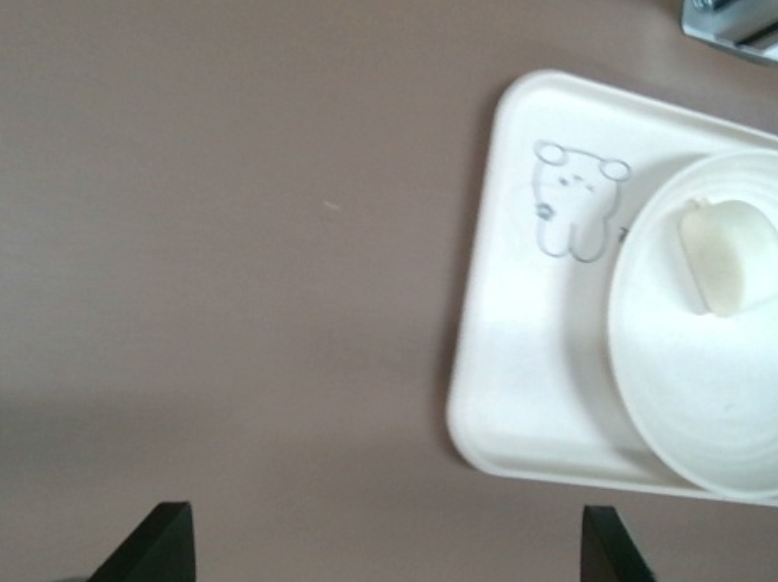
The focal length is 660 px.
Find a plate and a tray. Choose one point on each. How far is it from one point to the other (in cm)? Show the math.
Plate: at (749, 399), depth ≈ 40.9 cm
Tray: at (537, 414), depth ≈ 37.1 cm
Offset across the image ≈ 13.9 cm
Depth offset = 40.9 - 37.1 = 3.8 cm
Distance = sqrt(offset across the image^2 + depth offset^2) = sqrt(13.9^2 + 3.8^2) = 14.4 cm
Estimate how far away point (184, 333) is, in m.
0.323
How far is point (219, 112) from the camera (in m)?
0.330
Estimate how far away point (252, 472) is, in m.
0.329
